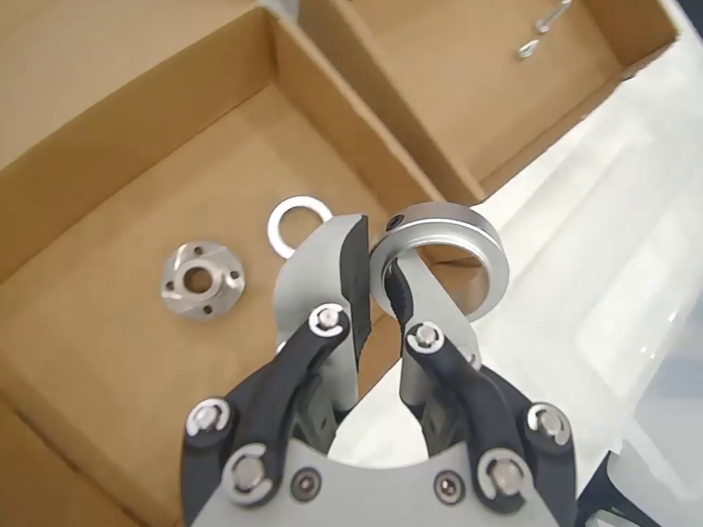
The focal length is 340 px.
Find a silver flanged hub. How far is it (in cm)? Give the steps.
Location: (179, 278)
Opposite edges: (161, 281), (245, 281)
Span in pixels = 245 − 161 = 84 px
Actual span ≈ 5.6 cm
Distance from the camera = focal length × actual span / span in pixels = 340 × 5.6 / 84 = 22.7 cm
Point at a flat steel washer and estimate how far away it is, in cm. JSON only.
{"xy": [274, 226], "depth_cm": 24.8}
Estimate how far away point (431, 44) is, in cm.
31.4
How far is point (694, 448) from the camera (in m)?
0.266
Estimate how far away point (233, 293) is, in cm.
24.1
